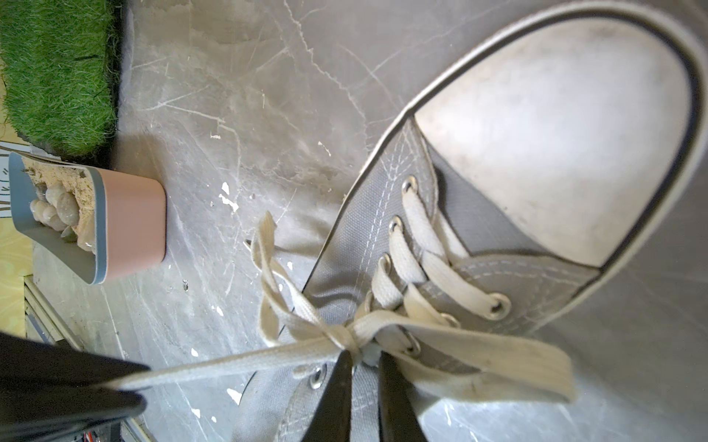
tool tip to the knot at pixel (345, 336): 1.5 centimetres
